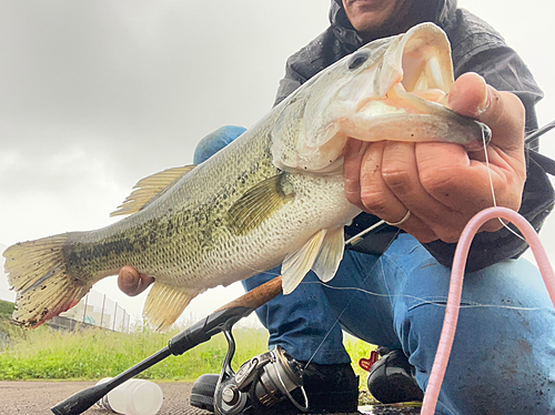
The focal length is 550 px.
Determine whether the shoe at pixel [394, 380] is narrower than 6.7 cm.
no

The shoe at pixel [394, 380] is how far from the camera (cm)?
88.4

